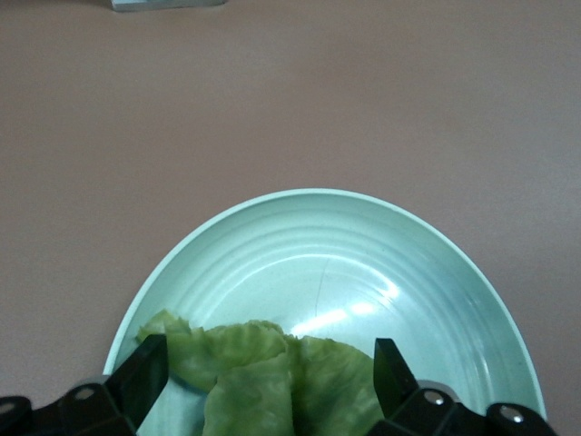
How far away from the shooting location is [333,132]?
241 mm

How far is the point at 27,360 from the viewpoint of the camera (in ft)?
0.501

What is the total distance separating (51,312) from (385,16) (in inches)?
12.89

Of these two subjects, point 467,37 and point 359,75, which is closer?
point 359,75

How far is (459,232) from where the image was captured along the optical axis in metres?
0.228

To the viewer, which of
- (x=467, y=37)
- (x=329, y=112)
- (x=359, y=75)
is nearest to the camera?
(x=329, y=112)

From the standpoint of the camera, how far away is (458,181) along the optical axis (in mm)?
246

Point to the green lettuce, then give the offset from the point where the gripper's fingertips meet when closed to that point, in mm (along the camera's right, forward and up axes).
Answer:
[272, 381], offset (2, -16, -5)

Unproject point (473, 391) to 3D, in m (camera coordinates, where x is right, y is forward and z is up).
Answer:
(0.092, 0.178, -0.087)

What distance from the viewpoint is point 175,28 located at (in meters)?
0.250

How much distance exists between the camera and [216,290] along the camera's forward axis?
175 mm

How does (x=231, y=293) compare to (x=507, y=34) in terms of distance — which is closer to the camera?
(x=231, y=293)

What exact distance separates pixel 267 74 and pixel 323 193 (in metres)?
0.113

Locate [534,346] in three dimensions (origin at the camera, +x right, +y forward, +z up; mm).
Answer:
(142, 205, -73)

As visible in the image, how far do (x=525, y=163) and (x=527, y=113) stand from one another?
0.184 ft

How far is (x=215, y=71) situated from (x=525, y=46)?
296 mm

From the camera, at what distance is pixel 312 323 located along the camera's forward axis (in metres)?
0.180

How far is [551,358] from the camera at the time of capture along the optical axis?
204 mm
